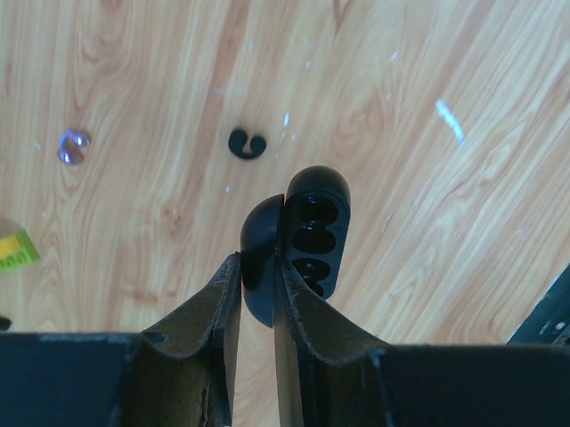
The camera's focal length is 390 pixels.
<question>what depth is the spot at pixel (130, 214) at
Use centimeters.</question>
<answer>32.2 cm</answer>
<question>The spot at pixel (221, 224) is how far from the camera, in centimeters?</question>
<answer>30.7 cm</answer>
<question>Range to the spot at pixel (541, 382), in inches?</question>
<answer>1.3 in</answer>
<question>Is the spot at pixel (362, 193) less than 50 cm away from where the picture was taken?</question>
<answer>Yes</answer>
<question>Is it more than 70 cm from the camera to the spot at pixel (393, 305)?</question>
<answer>No</answer>
